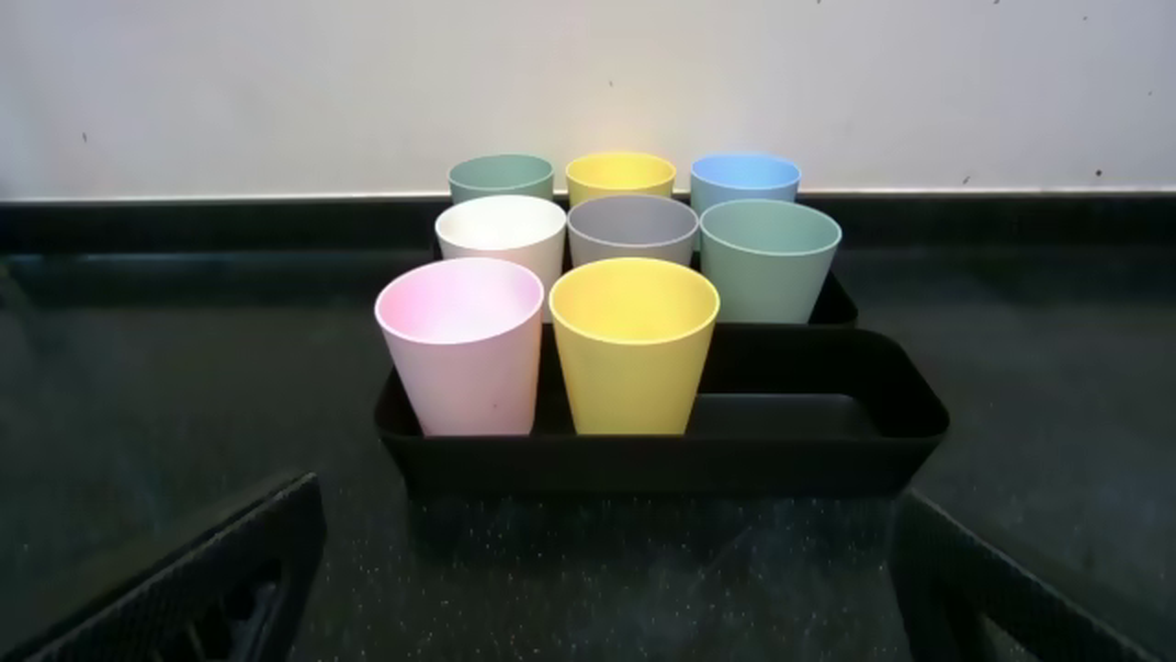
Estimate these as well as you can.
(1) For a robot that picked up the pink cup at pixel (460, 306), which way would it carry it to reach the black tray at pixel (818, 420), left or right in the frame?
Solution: Right
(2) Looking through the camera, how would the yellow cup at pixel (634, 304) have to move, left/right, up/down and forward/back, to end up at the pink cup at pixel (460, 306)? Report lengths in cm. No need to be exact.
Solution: Left: 9 cm; down: 0 cm; back: 0 cm
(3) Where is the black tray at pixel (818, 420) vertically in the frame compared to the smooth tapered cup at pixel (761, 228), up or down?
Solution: Down
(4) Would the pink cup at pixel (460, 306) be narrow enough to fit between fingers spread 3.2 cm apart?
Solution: Nope
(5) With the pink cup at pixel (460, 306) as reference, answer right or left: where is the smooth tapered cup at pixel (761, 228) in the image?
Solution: Right
